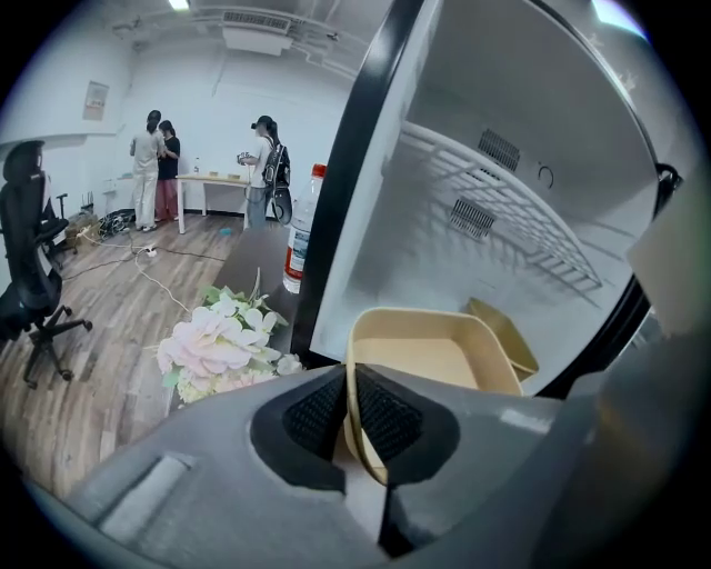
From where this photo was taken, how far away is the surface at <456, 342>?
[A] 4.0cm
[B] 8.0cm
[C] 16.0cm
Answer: C
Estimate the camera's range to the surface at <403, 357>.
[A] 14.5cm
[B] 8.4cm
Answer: A
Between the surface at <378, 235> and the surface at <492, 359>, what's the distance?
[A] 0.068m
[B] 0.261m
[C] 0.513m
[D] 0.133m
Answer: B
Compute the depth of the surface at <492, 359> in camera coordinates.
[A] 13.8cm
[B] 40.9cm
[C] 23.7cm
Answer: A
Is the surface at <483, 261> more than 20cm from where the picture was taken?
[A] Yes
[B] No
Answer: A
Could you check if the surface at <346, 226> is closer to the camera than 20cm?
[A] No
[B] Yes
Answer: B
